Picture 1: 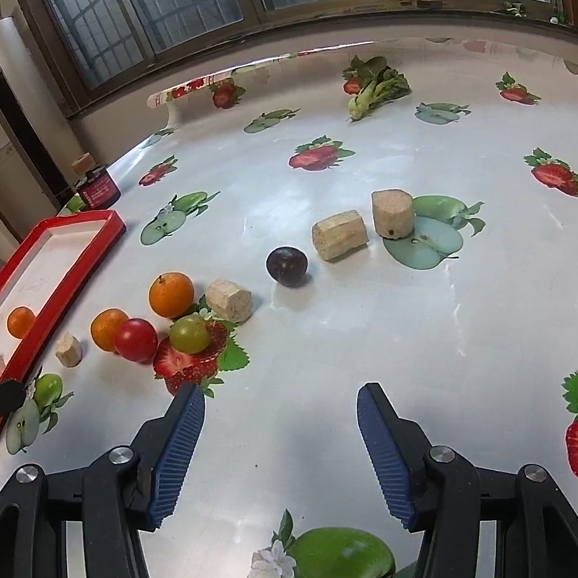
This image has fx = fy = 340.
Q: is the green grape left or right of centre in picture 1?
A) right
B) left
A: B
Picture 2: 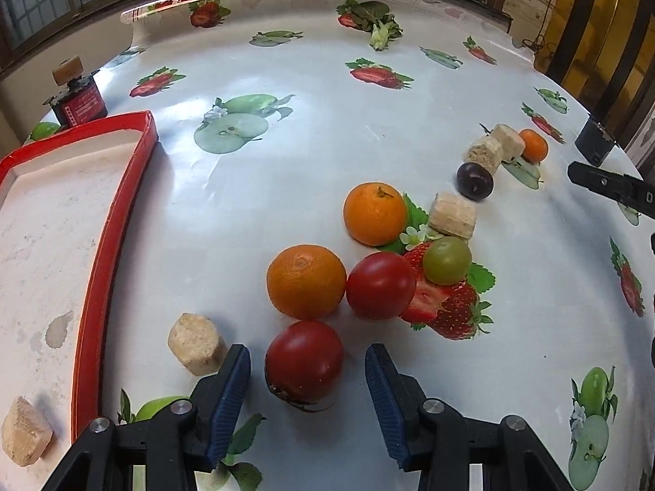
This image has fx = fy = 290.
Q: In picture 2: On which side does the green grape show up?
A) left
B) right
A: B
